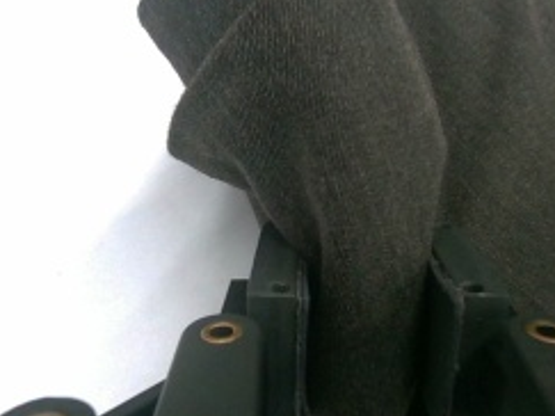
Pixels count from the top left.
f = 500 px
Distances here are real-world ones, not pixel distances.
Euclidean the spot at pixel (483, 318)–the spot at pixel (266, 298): 0.033 m
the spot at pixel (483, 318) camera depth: 0.073 m
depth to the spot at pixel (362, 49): 0.083 m
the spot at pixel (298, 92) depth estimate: 0.083 m
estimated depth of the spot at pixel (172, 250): 0.143 m
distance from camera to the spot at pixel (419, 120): 0.087 m
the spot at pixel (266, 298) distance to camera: 0.077 m
